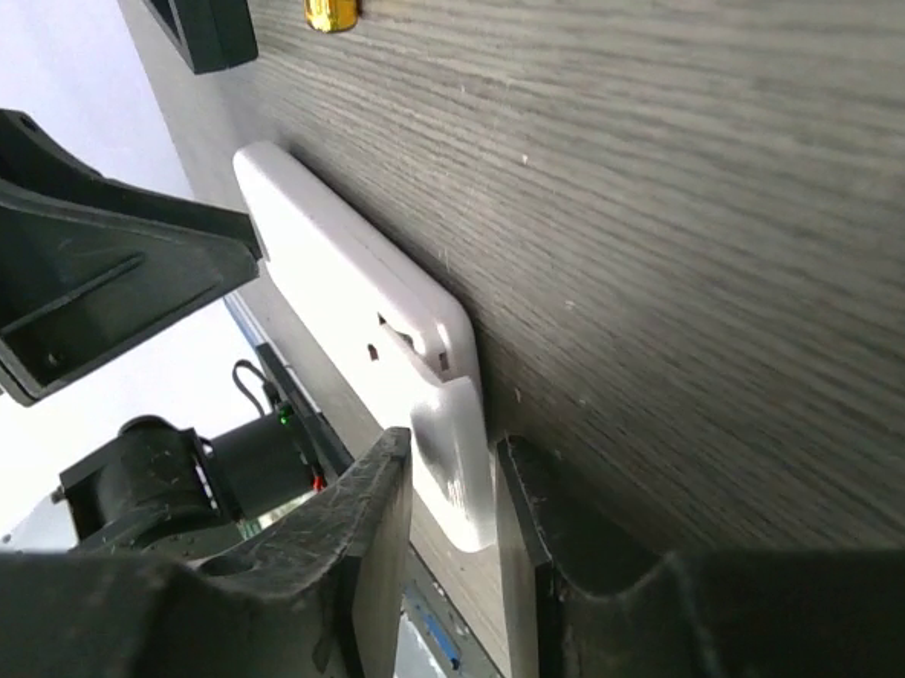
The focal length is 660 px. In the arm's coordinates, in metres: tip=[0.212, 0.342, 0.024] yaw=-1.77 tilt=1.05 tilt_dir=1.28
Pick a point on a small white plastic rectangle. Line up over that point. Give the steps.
Small white plastic rectangle: pixel (384, 319)
Going straight down, the gripper lands at: (453, 443)
Gap right in the picture ≈ -0.026 m
Gap up in the picture ≈ 0.018 m
Picture right, in the arm's axes = (cos(yaw), sin(yaw)) = (cos(-1.77), sin(-1.77)) = (-0.198, -0.980)
Picture up, in the arm's axes = (-sin(yaw), cos(yaw)) = (0.980, -0.198)
Move = gap right × picture right + gap up × picture up = -0.026 × (-0.198, -0.980) + 0.018 × (0.980, -0.198) = (0.023, 0.022) m
New position = tip + move = (0.212, 0.342) + (0.023, 0.022) = (0.235, 0.364) m
Length of the move = √(0.023² + 0.022²) = 0.032 m
Lined up before moving (within 0.02 m)? 0.032 ≥ 0.02, so no
